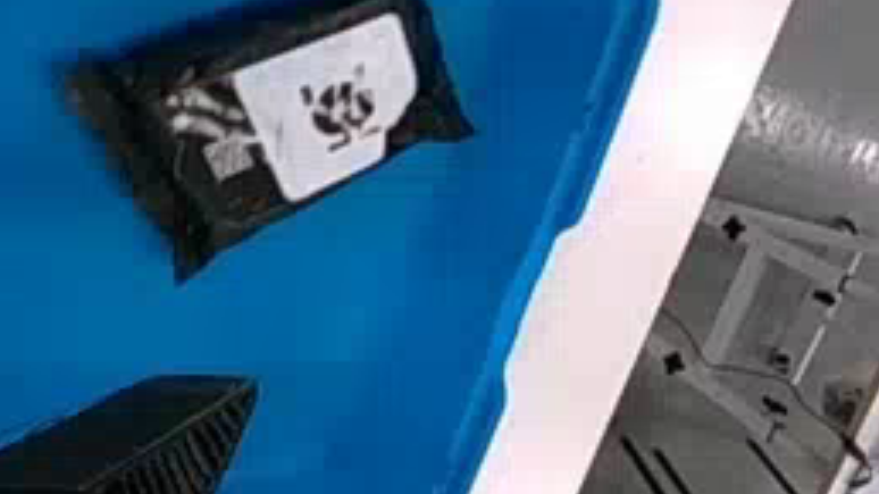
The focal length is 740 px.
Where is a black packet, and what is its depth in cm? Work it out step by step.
Location: (243, 114)
Edge pixels: (128, 174), (432, 20)
Size in the image = √((432 - 128)² + (174 - 20)²) = 341 px
Real size ≈ 12.9 cm
Distance from the camera = focal length × real size / size in the image = 740 × 12.9 / 341 = 28.0 cm
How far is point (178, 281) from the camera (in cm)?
28.5
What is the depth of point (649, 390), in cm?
194.2
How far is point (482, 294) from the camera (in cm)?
34.1
